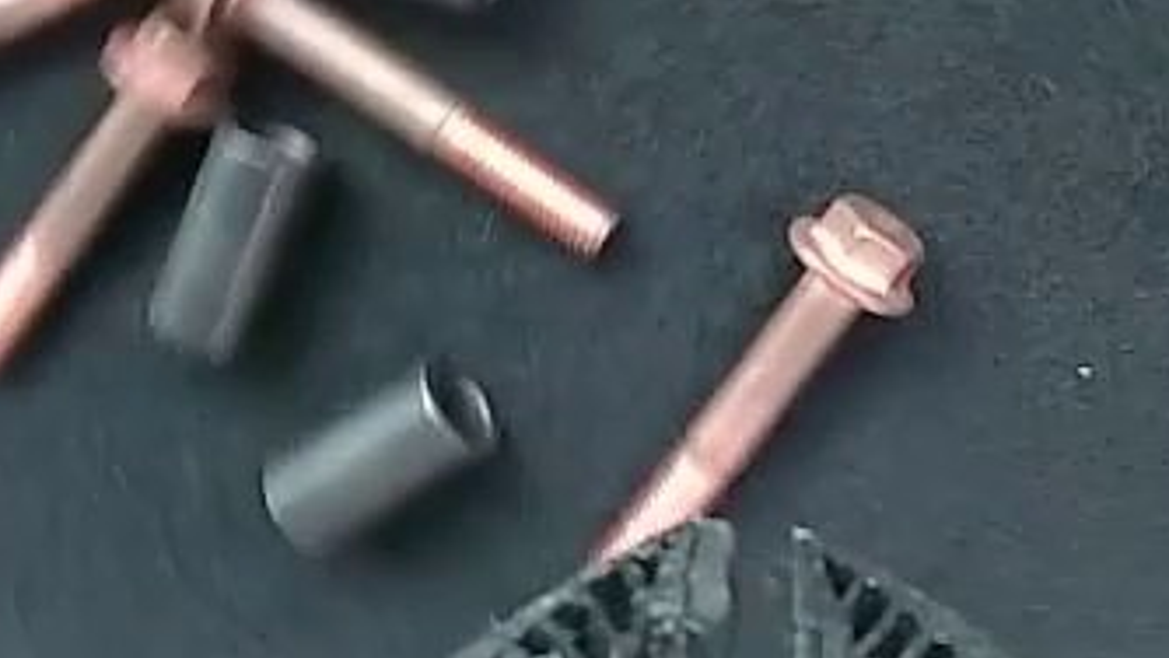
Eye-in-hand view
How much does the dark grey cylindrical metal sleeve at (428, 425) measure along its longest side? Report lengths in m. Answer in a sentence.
A ruler laid along the dark grey cylindrical metal sleeve at (428, 425) would read about 0.037 m.

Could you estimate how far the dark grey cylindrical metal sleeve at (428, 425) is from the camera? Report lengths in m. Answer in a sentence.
The dark grey cylindrical metal sleeve at (428, 425) has a depth from the camera of 0.244 m.

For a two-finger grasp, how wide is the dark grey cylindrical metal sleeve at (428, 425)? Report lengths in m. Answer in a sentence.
The true width of the dark grey cylindrical metal sleeve at (428, 425) is 0.016 m.

